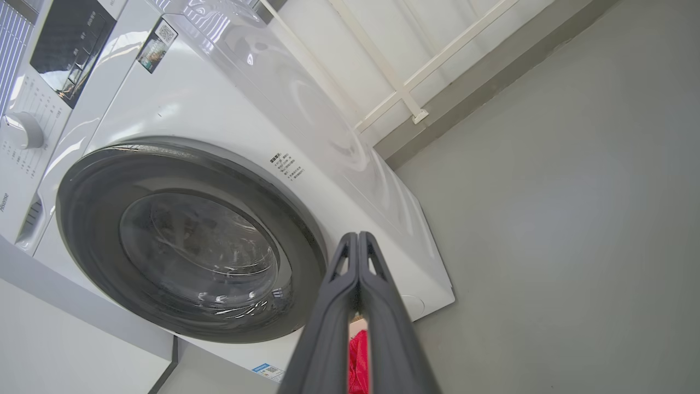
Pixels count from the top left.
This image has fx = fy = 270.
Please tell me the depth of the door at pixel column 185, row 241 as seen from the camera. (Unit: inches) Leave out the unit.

21.8

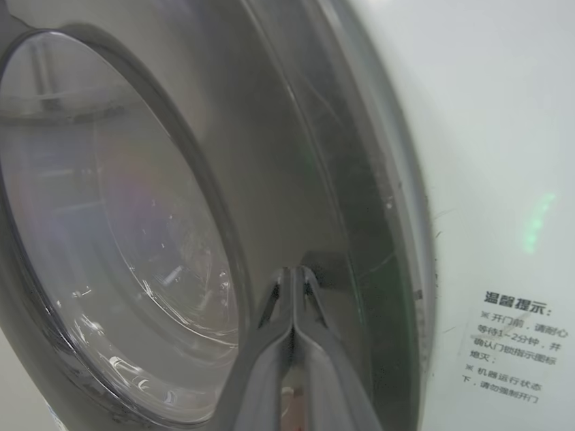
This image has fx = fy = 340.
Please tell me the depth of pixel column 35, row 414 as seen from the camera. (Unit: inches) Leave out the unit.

25.0

